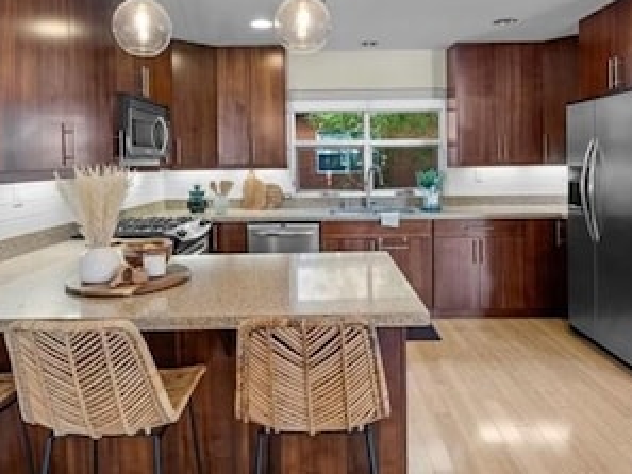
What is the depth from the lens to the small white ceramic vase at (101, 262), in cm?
195.6
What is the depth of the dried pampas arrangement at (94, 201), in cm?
201.0
